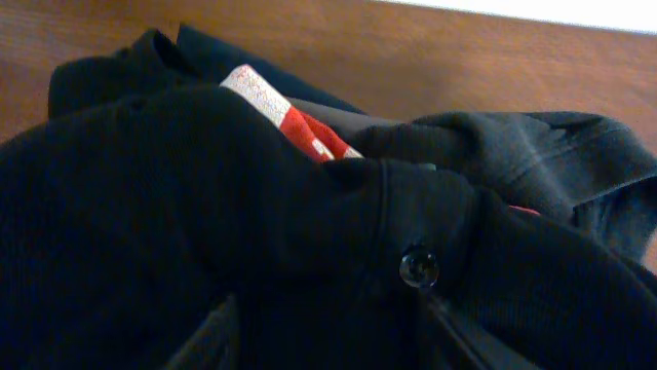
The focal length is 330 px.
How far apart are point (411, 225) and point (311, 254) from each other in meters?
0.025

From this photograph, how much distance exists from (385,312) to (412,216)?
2.5 centimetres

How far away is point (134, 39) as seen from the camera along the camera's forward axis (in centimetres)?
21.6

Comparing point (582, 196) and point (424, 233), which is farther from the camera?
point (582, 196)

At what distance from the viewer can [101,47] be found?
0.217m

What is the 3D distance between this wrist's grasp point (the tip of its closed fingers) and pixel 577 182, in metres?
0.095

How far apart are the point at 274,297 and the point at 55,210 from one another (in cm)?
5.8

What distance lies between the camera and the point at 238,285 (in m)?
0.085

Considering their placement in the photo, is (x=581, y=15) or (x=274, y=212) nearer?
(x=274, y=212)

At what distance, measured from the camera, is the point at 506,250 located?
0.080m

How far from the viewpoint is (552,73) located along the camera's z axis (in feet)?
0.644

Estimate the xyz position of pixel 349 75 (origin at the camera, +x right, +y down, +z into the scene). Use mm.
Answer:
(12, -67, 204)

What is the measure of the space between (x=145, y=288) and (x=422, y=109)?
170 mm

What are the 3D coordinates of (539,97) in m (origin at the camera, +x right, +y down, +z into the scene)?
(0.124, -0.052, 0.195)

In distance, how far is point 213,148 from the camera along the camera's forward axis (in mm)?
87

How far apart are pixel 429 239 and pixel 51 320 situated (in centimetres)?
9.2

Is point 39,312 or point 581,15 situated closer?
point 39,312

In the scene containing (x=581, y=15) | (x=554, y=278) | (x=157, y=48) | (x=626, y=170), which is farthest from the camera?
(x=581, y=15)

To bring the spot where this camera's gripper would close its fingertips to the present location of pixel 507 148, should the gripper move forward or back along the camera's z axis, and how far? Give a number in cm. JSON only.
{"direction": "forward", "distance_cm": 1.8}

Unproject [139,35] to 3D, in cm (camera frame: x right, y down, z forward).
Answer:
(-12.5, -9.8, 21.7)

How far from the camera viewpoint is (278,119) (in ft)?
0.348

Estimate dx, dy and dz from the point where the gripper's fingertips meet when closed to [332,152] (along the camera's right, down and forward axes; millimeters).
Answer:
(2, -44, 12)

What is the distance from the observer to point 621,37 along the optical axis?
19.6 centimetres

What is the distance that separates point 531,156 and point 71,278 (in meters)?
0.139

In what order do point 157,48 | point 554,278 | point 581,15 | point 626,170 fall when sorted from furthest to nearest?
point 581,15 → point 157,48 → point 626,170 → point 554,278

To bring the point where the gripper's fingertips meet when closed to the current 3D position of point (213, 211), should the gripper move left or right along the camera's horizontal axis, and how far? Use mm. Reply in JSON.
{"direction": "left", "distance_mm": 29}

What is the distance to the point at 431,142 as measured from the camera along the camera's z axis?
11.6 centimetres
